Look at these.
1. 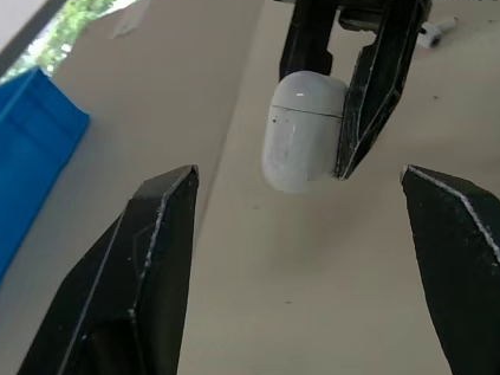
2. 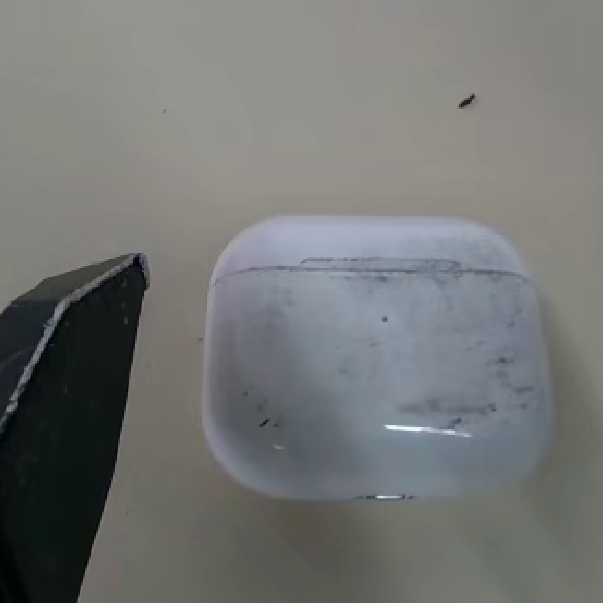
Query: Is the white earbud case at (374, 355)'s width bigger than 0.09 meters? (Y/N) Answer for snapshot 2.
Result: N.
